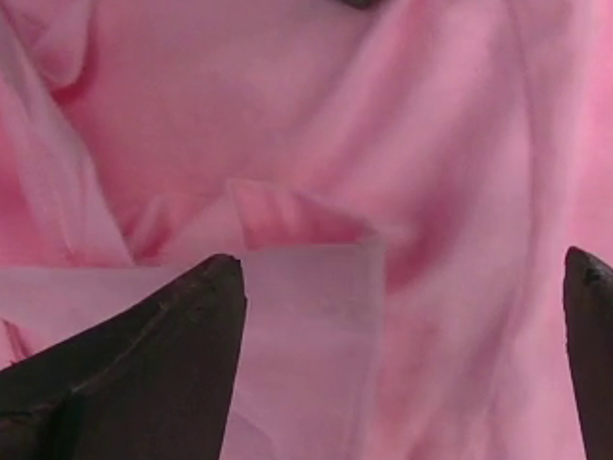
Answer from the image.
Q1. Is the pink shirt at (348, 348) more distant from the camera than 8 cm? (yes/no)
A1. Yes

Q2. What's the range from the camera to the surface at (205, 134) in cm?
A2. 19.0 cm

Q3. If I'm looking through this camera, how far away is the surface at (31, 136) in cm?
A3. 19.2 cm

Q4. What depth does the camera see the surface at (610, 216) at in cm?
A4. 18.9 cm

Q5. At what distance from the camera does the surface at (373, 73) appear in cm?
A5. 18.4 cm

